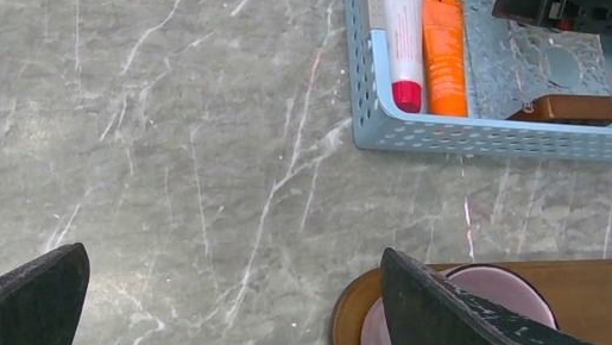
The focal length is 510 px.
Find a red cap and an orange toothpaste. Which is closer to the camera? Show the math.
Red cap: at (407, 88), depth: about 40.1 cm
Orange toothpaste: at (441, 7), depth: about 45.0 cm
Depths: 40.1 < 45.0
Answer: red cap
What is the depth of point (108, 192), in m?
0.367
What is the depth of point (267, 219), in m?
0.385
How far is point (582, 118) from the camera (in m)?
0.358
